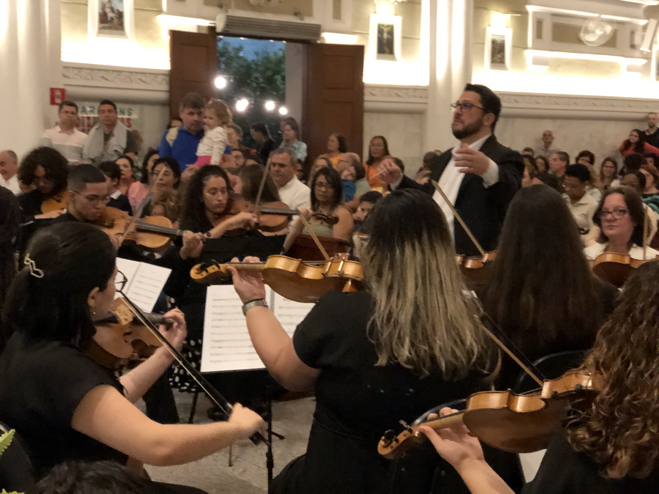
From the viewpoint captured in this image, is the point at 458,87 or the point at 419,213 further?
the point at 458,87

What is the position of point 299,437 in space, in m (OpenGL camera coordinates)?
(-0.15, -0.91, -3.25)

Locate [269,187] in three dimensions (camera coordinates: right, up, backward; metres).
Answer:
(-0.40, 0.39, -4.48)

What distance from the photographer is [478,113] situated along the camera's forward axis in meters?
3.25

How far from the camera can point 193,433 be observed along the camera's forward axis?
145cm

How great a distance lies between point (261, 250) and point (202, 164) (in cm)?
231

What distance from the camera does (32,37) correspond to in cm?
678

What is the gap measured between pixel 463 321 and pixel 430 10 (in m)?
8.73

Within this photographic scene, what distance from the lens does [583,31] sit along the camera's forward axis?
35.6 ft

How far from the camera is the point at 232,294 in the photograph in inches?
97.6

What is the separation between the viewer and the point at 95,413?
141 cm

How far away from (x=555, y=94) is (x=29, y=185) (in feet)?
29.8

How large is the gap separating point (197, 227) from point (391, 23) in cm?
678

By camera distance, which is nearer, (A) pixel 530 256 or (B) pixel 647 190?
(A) pixel 530 256

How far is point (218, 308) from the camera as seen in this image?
8.04ft

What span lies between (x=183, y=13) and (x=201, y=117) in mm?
2815

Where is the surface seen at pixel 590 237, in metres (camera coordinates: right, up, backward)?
(1.54, 0.06, -4.02)

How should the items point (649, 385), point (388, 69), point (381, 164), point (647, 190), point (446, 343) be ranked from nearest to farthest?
1. point (649, 385)
2. point (446, 343)
3. point (381, 164)
4. point (647, 190)
5. point (388, 69)

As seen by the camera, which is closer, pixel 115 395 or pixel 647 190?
pixel 115 395

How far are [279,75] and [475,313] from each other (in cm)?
1215

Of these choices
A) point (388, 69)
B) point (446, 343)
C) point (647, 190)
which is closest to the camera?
point (446, 343)

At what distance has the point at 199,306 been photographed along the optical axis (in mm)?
3434

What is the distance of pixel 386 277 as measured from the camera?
1634 millimetres
